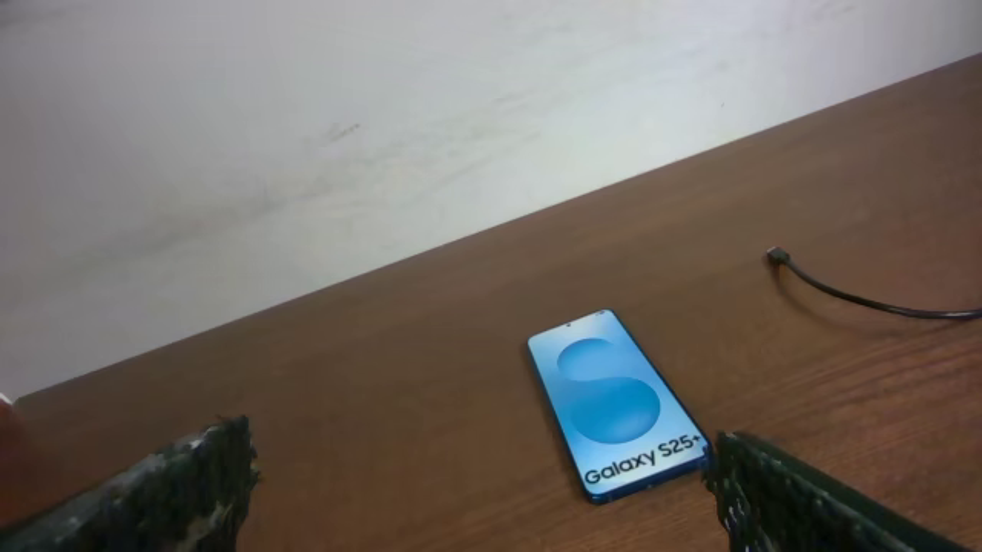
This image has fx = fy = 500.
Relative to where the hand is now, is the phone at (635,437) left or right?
Right, judging by the image.
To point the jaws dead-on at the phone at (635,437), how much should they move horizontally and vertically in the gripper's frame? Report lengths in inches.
Move 3.4 inches right and 5.7 inches down.
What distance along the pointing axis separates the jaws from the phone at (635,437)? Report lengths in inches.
It's 6.1 inches.
